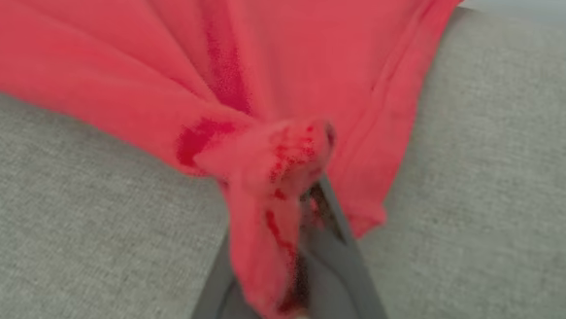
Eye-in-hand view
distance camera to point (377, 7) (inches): 9
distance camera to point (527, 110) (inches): 8
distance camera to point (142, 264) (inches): 6
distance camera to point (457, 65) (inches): 9
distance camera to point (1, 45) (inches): 7
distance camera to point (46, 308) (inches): 6
